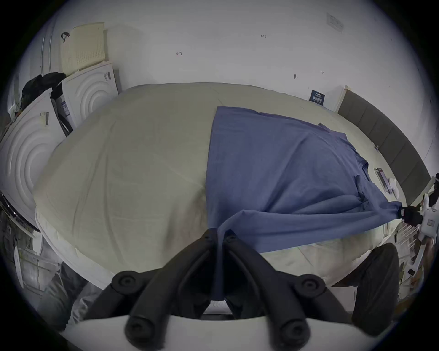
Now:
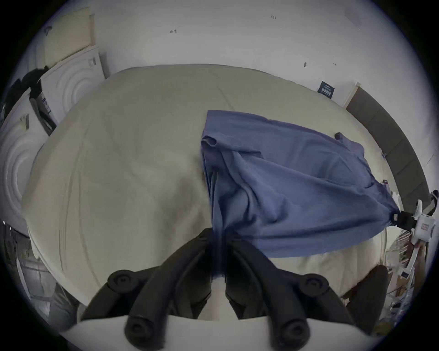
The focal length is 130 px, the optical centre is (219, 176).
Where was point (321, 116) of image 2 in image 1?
[308, 118]
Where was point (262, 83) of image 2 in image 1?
[255, 95]
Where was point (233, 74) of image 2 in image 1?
[230, 90]
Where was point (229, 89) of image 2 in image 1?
[227, 101]
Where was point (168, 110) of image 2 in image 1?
[181, 115]
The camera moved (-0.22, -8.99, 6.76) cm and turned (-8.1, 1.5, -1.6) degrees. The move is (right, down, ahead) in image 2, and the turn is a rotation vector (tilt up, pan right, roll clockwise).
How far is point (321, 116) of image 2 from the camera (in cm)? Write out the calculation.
Same point in image 1: (308, 118)
Lens distortion: too large to triangulate
Depth by eye ≈ 40.7 cm
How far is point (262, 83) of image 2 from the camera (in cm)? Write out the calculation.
Same point in image 1: (255, 95)
Lens distortion: too large to triangulate
Depth by eye ≈ 49.0 cm
